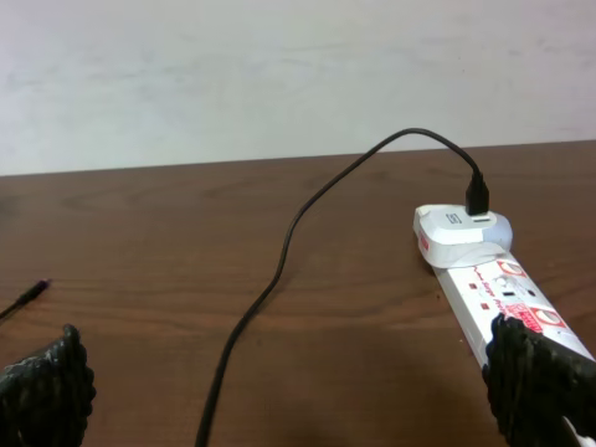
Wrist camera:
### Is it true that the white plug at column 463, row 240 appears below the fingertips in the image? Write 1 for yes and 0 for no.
0

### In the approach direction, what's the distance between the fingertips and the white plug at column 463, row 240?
211 mm

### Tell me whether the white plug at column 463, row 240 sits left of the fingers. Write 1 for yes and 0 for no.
0

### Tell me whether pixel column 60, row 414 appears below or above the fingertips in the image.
below

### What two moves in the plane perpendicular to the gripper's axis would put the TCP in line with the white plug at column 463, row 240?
right by 144 mm / down by 74 mm

